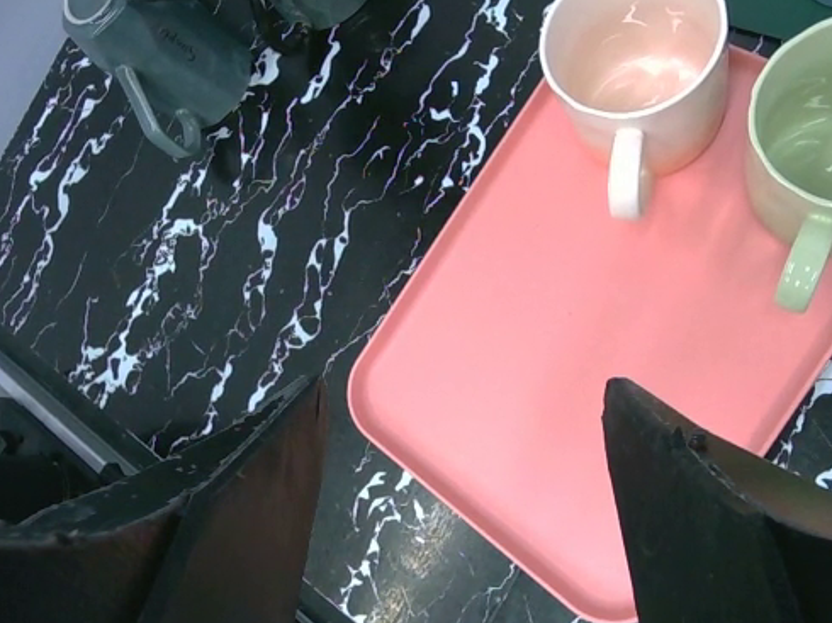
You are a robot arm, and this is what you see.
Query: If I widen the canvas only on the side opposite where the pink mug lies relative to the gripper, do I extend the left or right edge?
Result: Left
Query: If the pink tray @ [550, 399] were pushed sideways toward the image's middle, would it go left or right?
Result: Left
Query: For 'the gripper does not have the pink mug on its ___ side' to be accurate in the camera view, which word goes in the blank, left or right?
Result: Left
